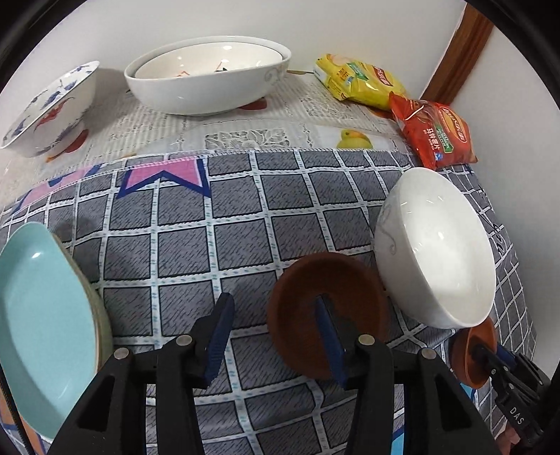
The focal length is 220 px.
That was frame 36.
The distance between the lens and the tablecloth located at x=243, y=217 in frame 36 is 15.8 centimeters.
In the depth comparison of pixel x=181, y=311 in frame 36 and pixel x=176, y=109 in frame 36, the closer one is pixel x=181, y=311 in frame 36.
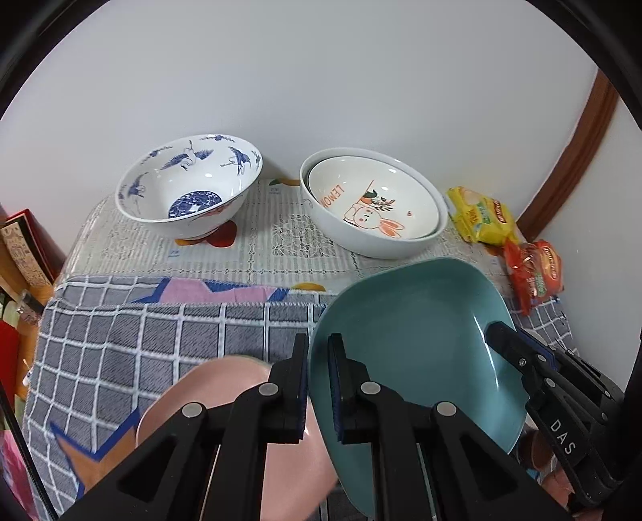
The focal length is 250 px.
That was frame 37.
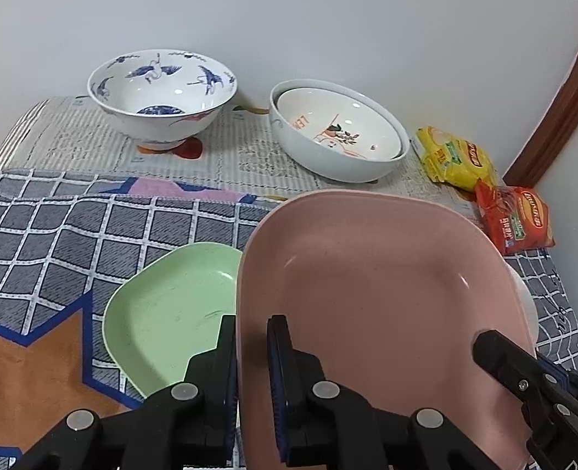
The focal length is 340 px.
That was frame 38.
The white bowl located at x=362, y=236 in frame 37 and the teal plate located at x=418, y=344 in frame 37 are 12.9 centimeters apart.
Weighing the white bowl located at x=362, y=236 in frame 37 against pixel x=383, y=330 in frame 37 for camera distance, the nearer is pixel x=383, y=330 in frame 37.
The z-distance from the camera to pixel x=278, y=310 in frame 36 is 10.6 centimeters.
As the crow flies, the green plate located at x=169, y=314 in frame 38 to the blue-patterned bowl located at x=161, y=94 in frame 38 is 32.0 centimeters.
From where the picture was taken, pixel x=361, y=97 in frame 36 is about 26.5 centimeters away.
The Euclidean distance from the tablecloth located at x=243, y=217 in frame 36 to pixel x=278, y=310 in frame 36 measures 7.7 centimeters.
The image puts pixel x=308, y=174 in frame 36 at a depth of 18.7 centimeters.
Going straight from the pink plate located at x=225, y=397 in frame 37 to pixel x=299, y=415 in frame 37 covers 13.6 centimeters.
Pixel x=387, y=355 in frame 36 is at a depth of 6.2 centimeters.
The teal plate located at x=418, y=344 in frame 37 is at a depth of 14.5 centimeters.
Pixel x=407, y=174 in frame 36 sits 13.2 centimeters from the camera.
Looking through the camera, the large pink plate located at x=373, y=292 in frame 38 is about 15.9 centimeters away.
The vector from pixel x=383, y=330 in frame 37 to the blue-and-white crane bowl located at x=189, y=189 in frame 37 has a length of 31.6 centimeters.
